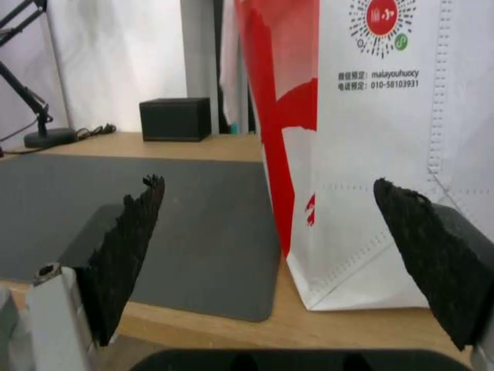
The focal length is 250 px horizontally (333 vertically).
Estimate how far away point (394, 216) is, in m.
0.106
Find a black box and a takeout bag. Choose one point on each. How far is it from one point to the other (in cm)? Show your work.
Black box: pixel (179, 119), depth ≈ 78.1 cm
Takeout bag: pixel (371, 89), depth ≈ 20.6 cm
Gap in the image plane ≈ 33.1 cm
Depth gap = 78.1 − 20.6 = 57.5 cm
Straight-line distance = √(gap in the image plane² + depth gap²) = √(33.1² + 57.5²) = 66.3 cm
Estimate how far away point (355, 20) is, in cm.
19.9
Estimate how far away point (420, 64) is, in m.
0.198
